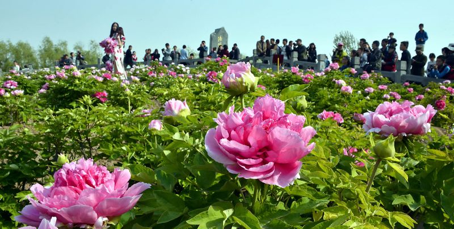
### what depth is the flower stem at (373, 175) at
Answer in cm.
It's roughly 105.0 cm from the lens.

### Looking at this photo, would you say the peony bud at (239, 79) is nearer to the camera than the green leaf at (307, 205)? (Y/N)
N

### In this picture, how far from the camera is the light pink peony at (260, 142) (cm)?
Its depth is about 83.7 cm.

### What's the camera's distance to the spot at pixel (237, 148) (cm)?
Roughly 82.6 cm.

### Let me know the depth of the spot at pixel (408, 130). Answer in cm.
The spot at pixel (408, 130) sits about 117.9 cm away.

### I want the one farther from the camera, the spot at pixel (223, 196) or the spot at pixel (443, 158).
My answer is the spot at pixel (443, 158).

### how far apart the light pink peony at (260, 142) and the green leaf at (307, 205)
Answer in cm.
They're about 16.1 cm apart.

